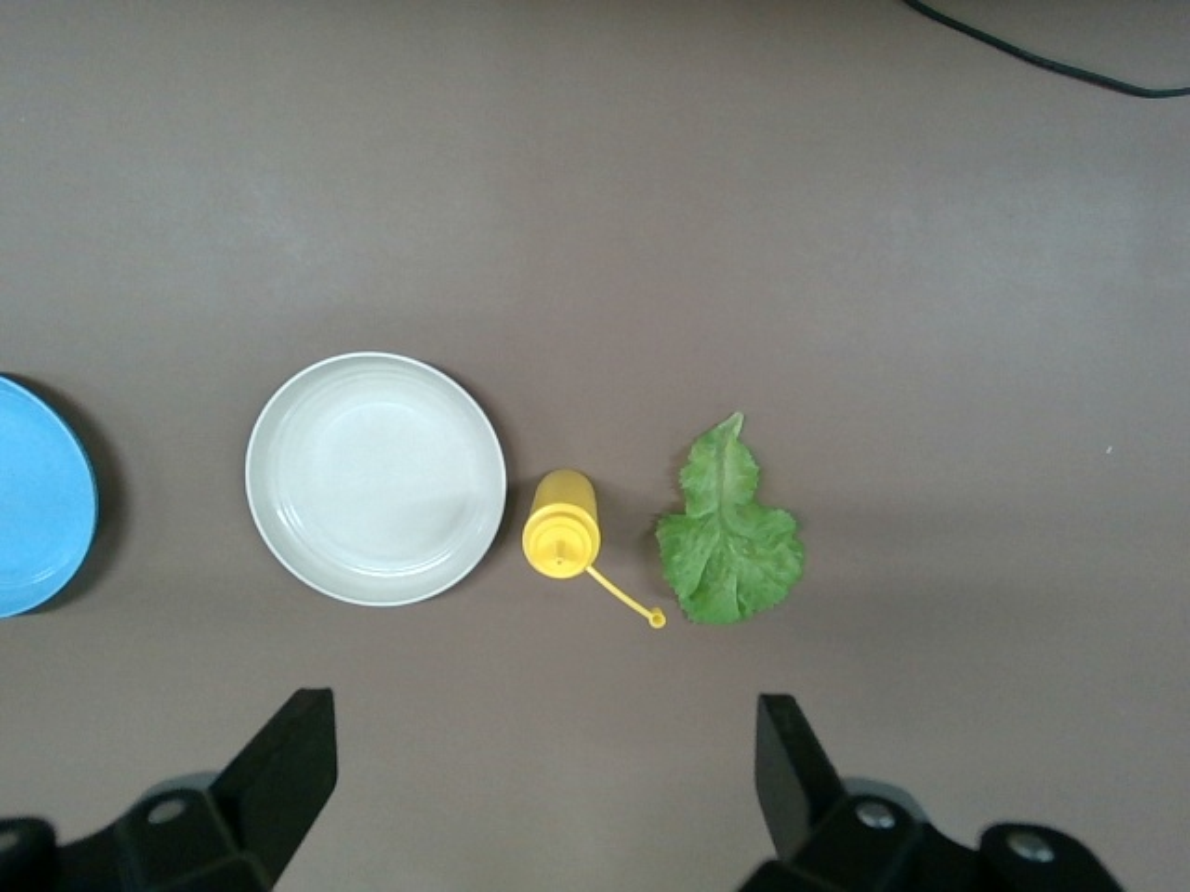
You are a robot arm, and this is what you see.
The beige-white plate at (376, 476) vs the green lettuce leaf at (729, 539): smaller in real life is the green lettuce leaf.
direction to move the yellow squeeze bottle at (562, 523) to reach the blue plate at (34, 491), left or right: left
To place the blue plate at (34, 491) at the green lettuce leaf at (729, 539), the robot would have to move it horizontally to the right in the image.
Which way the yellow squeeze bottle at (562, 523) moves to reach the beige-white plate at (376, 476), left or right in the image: left.
